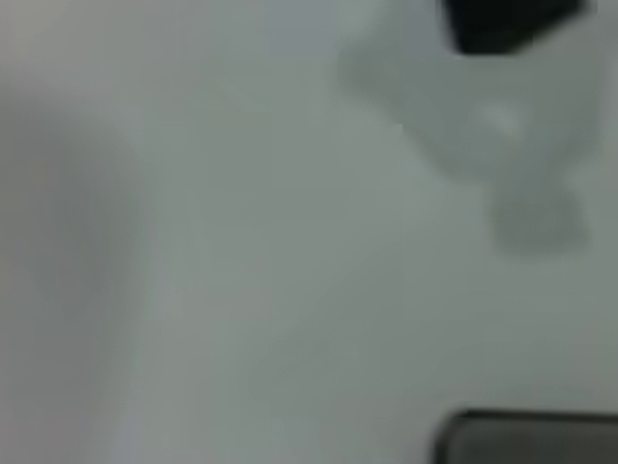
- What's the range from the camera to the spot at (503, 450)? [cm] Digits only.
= 30.3
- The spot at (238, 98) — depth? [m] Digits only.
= 0.341
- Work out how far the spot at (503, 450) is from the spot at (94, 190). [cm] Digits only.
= 12.4
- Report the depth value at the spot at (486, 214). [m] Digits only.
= 0.336
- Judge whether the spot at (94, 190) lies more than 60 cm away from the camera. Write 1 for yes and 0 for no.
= 0
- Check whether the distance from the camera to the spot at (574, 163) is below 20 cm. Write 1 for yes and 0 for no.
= 0
